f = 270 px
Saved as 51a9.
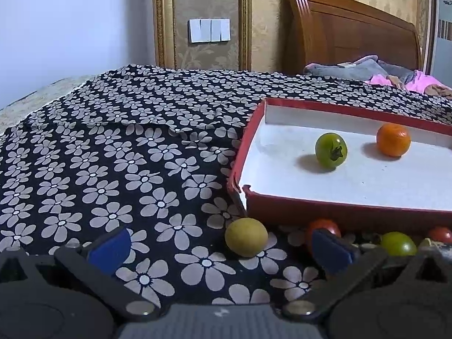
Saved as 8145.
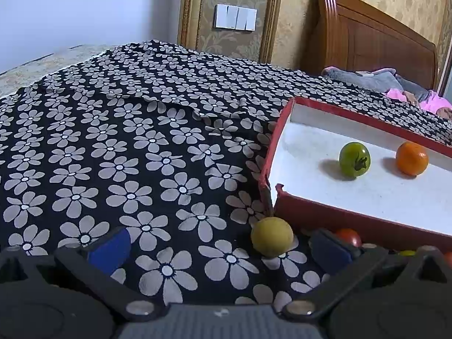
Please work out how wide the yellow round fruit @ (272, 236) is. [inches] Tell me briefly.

Around 1.0 in across.

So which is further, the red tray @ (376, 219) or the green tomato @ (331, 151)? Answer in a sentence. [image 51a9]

I think the green tomato.

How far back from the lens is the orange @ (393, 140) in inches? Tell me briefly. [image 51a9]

10.4 in or so.

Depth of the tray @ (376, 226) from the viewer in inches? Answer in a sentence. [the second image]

Its depth is about 6.5 in.

